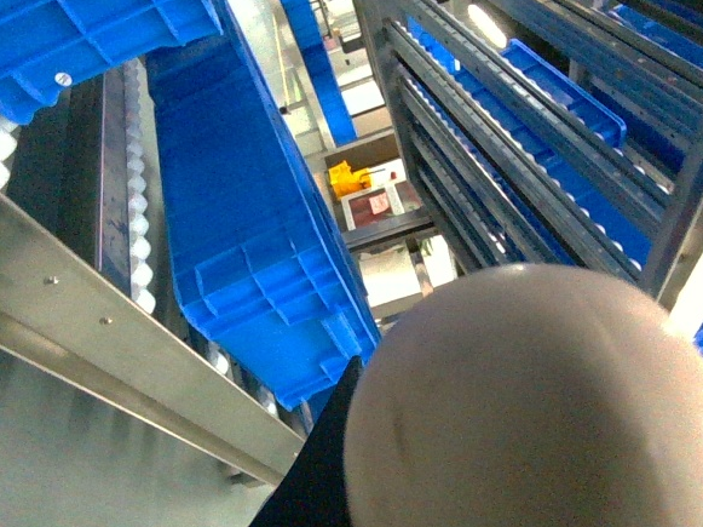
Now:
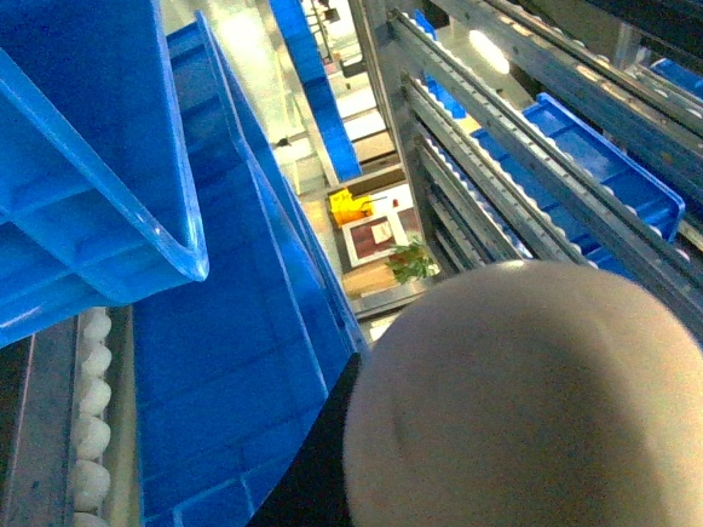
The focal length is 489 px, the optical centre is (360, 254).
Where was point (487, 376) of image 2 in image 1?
on the gripper
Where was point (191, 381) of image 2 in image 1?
[207, 194]
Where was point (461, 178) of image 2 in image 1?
[437, 111]
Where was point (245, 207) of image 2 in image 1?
[245, 91]
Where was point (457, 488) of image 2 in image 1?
on the gripper
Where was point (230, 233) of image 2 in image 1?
[234, 108]
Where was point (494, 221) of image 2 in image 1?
[463, 144]
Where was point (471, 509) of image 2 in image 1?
on the gripper
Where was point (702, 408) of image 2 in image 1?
on the gripper
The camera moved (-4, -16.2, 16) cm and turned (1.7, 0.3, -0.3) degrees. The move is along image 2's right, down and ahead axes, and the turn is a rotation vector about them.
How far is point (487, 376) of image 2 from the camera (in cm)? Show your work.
Match in image 1: it moves with the camera, so can't triangulate
Depth ≈ 7.0 cm
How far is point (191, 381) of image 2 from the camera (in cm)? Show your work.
Match in image 1: (207, 194)
Lens distortion: small
Corrected for the turn = (207, 194) rotated by (-1.7, -0.3, 0.3) degrees = (205, 208)
Parallax in y = 208 − 381 = -173 px
Pixels from centre = 208 − 254 = -46 px
Depth = (focal length × move down − pixels from centre × move ahead) ÷ parallax = (489 × (-16.2) − (-46) × 16) ÷ (-173) = (-7921.8 − (-736)) ÷ (-173) = -7185.8 ÷ (-173) = 41.5 cm
